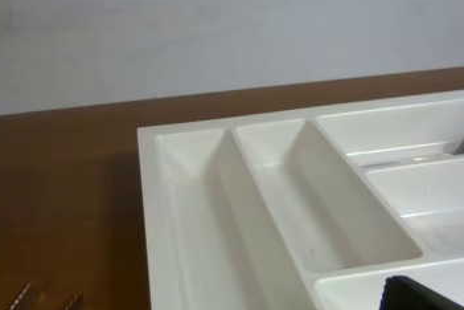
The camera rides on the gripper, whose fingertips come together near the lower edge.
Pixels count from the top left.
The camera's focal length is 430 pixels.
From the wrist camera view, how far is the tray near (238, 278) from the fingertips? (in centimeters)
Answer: 24.1 centimeters
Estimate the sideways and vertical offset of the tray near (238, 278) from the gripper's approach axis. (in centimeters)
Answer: right: 4.4 centimeters and down: 15.7 centimeters
